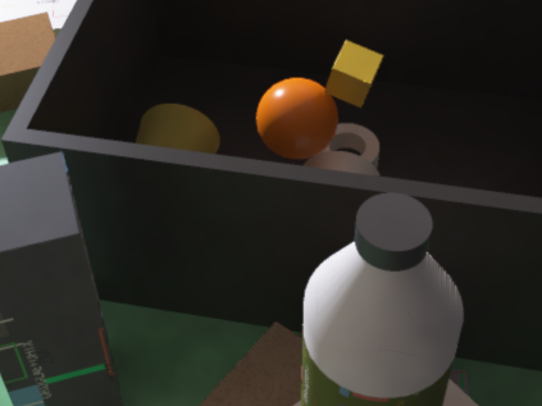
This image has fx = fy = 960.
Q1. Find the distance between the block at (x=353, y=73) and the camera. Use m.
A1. 0.719 meters

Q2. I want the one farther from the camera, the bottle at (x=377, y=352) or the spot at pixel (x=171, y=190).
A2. the spot at pixel (x=171, y=190)

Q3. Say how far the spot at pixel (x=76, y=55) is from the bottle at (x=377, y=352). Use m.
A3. 0.395 meters

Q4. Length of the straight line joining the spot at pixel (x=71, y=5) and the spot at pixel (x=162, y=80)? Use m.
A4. 0.146 meters

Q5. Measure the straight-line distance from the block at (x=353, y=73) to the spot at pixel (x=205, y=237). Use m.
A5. 0.172 meters

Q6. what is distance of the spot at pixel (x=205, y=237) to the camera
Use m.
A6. 0.658 meters

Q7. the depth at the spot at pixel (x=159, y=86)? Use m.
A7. 0.901 meters

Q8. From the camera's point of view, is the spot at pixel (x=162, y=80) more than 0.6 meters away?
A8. yes

